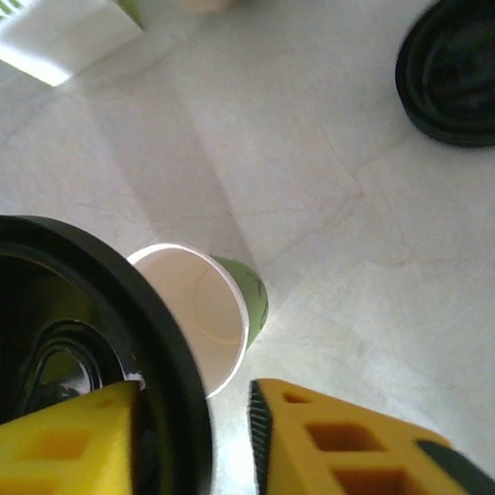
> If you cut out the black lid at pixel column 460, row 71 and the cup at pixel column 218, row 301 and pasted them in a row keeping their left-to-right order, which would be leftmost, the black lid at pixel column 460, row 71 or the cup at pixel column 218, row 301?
the cup
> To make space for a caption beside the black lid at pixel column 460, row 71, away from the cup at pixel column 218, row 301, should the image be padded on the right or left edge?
right
